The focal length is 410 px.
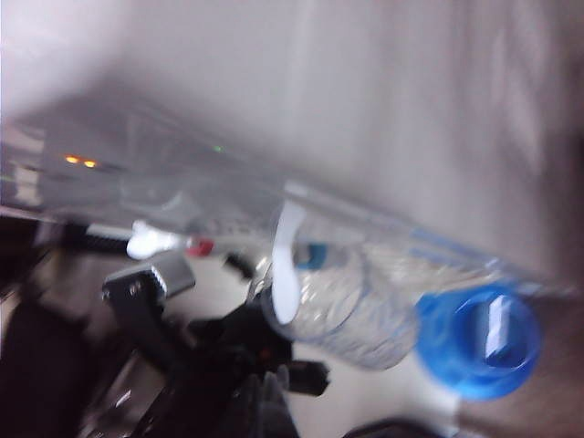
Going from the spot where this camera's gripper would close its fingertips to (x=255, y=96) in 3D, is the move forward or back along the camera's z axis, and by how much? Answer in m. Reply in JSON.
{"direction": "back", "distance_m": 0.018}

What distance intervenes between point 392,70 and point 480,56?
103mm

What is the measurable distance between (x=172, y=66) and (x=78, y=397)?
143.4 centimetres

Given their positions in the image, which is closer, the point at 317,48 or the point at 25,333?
the point at 317,48

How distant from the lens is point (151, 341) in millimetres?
256

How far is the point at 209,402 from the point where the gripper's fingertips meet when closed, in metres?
0.18

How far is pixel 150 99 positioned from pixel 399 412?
2.977 feet

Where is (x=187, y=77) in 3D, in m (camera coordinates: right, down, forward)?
(-0.018, -0.023, 0.067)

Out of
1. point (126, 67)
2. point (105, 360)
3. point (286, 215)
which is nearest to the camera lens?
point (126, 67)

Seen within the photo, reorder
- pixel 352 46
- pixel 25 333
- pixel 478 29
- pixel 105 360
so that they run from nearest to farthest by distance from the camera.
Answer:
pixel 352 46 < pixel 478 29 < pixel 25 333 < pixel 105 360

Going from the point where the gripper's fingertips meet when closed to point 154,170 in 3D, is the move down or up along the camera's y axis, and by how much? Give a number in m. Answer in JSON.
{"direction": "up", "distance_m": 0.049}

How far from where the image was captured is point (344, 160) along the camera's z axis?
0.341ft

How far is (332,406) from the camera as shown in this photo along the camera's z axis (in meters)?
0.93

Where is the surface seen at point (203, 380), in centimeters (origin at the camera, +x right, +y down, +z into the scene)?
(-5.8, 10.0, 25.6)

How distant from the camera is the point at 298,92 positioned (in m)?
0.09

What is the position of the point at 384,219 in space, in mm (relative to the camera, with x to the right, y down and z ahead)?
(30, 1, 141)

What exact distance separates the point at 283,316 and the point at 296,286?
17 mm

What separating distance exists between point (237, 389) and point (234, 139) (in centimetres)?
22.3

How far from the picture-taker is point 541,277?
1.169ft

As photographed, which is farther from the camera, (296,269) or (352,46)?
(296,269)

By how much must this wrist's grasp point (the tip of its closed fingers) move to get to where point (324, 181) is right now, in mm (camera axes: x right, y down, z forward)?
(16, -46, 8)

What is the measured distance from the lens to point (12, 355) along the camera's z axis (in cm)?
115.3

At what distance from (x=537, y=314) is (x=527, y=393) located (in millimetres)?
131

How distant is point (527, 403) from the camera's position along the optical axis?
27.01 inches

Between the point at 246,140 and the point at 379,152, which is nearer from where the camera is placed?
the point at 246,140

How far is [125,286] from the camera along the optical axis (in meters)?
0.25

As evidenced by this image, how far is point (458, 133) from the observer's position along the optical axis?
175mm
